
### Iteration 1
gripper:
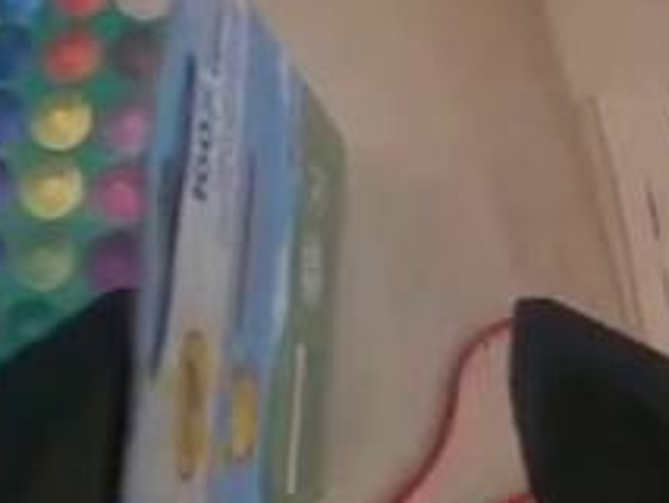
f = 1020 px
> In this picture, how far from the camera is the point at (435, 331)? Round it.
I'd say 21 centimetres.
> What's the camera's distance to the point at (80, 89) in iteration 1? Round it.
It's about 10 centimetres away.

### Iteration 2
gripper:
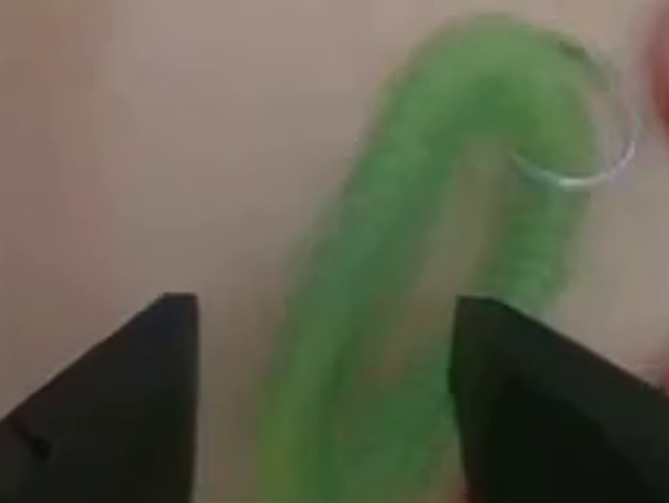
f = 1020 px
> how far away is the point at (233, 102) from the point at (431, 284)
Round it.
Approximately 3 centimetres.
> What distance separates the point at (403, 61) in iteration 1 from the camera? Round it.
About 22 centimetres from the camera.

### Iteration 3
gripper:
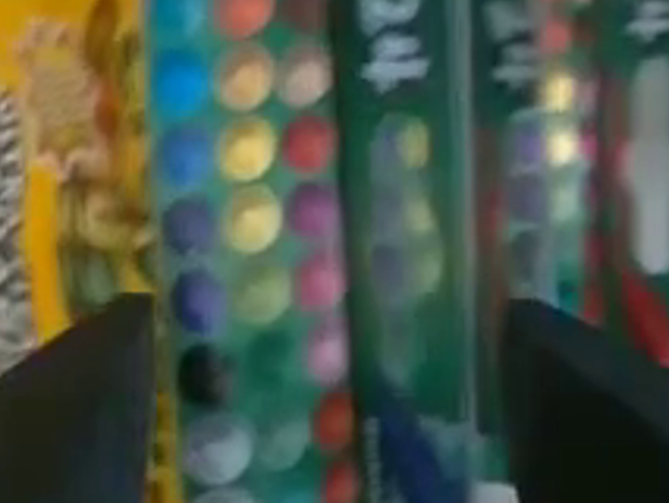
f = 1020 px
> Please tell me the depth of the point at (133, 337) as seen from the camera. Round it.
I'd estimate 9 centimetres.
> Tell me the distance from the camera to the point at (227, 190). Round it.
Its depth is about 11 centimetres.
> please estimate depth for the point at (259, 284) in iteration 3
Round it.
11 centimetres from the camera.
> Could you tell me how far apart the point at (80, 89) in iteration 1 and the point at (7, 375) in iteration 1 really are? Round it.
I get 3 centimetres.
